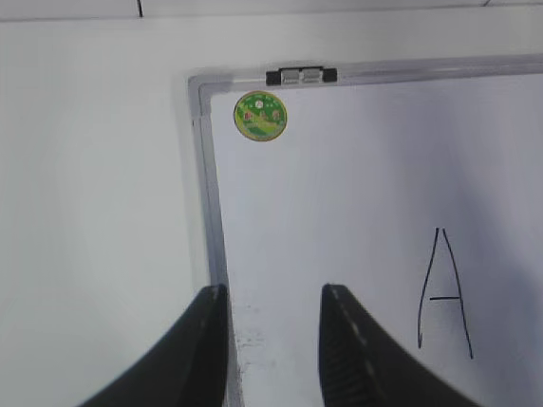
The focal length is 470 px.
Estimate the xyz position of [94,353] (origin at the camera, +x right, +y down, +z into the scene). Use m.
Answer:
(-0.150, 0.127, 0.398)

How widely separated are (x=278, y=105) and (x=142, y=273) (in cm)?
21.3

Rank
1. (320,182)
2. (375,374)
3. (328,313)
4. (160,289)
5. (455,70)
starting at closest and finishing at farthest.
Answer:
(375,374), (328,313), (160,289), (320,182), (455,70)

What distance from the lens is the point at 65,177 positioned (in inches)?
16.98

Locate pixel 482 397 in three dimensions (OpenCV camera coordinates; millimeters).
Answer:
(192, 177, 434)

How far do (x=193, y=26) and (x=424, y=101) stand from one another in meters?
0.259

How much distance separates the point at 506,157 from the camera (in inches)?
19.76

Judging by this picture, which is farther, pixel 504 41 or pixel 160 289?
pixel 504 41

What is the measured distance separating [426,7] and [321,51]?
0.468 feet

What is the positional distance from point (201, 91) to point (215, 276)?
0.186m

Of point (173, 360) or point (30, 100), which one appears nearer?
point (173, 360)

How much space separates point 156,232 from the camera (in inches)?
16.95

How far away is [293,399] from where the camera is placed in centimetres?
40.9

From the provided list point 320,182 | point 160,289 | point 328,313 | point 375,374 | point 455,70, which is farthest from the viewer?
point 455,70

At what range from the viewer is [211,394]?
9.4cm

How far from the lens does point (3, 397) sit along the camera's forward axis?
38.0cm

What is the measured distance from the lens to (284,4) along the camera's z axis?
49.9cm

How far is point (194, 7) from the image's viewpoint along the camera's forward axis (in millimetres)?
483

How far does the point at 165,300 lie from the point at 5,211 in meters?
0.163

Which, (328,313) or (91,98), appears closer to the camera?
(328,313)

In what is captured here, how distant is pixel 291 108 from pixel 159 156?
142mm

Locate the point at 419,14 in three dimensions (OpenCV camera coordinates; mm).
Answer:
(168, -216, 536)

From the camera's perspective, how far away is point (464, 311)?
17.81 inches
